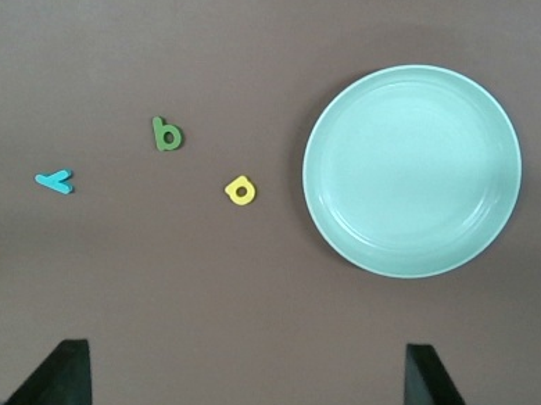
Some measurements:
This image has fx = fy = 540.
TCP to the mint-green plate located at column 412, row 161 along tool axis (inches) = 14
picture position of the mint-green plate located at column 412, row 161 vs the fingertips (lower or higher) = higher
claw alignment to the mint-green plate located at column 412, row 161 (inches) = right: 5, up: 1
